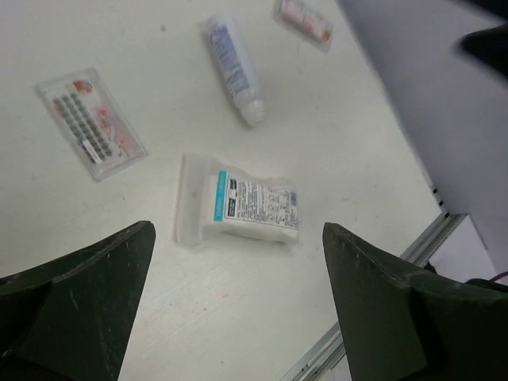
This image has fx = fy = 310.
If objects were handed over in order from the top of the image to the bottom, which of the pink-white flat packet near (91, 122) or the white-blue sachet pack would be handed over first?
The pink-white flat packet

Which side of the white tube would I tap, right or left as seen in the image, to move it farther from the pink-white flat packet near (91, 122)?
Left

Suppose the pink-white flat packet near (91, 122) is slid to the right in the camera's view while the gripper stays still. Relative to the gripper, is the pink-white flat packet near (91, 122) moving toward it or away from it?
Toward it

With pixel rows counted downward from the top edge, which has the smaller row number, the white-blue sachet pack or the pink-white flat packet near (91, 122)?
The pink-white flat packet

